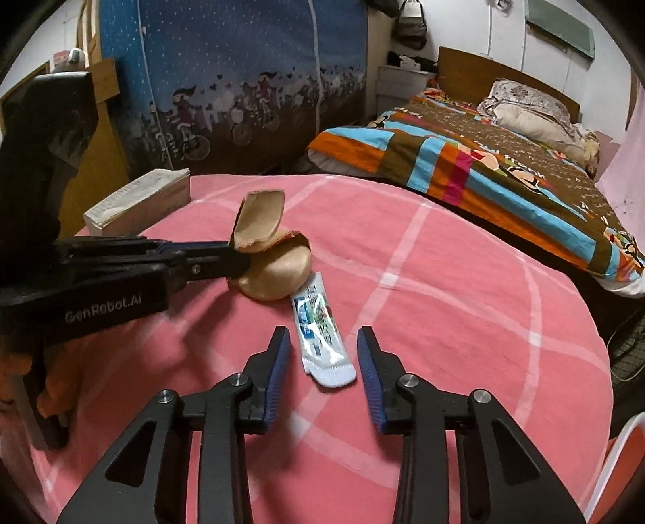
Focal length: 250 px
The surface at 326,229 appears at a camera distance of 7.4in.
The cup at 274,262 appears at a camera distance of 5.8in.
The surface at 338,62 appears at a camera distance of 39.5in.
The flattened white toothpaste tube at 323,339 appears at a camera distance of 4.9in.
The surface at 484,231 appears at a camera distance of 7.2in.
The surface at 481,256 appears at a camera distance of 6.1in.
